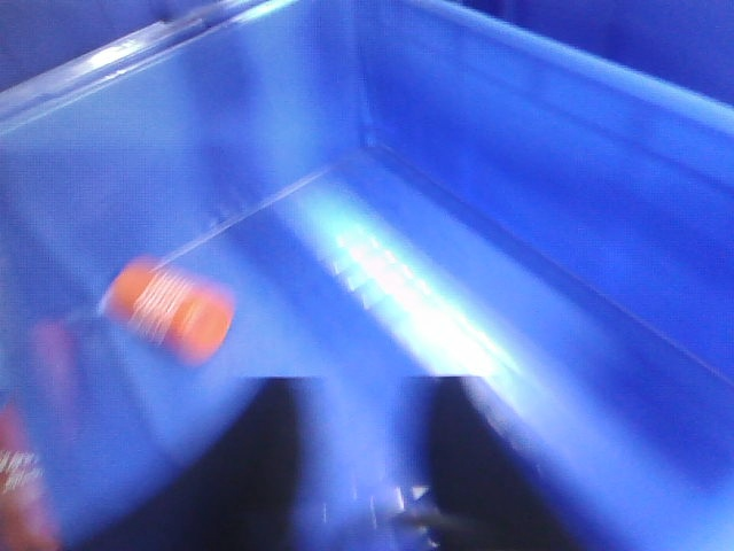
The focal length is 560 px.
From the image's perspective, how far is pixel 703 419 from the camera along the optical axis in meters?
0.32

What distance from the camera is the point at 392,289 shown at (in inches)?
16.52

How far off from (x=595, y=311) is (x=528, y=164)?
104mm

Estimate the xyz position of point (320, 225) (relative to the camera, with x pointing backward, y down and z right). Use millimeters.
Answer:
(-483, -20, -28)

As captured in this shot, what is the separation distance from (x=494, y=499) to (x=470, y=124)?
0.34 metres

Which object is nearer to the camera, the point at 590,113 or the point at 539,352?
the point at 590,113

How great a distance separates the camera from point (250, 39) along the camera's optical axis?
0.41 m

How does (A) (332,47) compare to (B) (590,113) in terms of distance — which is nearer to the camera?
(B) (590,113)

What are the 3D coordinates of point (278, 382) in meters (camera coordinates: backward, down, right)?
(-0.108, 0.025, -0.014)

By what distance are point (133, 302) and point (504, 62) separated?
308mm

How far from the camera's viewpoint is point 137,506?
71mm

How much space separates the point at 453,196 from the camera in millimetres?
448

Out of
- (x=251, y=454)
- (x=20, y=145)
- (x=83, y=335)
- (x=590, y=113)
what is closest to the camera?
(x=251, y=454)

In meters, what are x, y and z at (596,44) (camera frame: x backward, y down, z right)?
(-0.446, -0.160, 0.190)

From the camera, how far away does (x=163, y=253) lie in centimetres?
42.9

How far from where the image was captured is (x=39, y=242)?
38.0 centimetres

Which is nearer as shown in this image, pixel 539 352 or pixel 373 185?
pixel 539 352

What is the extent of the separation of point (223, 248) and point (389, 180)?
0.15m

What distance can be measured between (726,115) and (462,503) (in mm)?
230

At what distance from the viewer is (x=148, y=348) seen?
418 millimetres

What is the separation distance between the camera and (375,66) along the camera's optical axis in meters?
0.45

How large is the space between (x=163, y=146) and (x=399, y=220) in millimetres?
191

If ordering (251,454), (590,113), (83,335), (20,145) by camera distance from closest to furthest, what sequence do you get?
1. (251,454)
2. (590,113)
3. (20,145)
4. (83,335)
